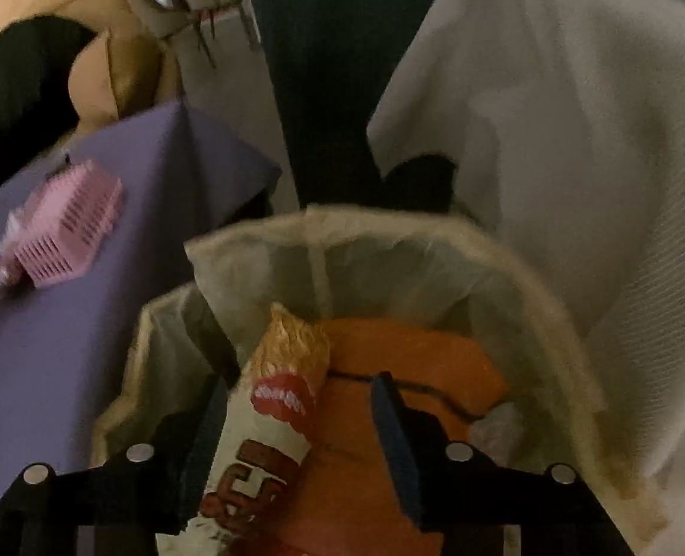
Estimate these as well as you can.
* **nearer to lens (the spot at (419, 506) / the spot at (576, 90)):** spot at (419, 506)
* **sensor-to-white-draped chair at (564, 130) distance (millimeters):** 124
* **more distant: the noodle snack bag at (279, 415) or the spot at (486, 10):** spot at (486, 10)
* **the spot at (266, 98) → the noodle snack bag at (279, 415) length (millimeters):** 1878
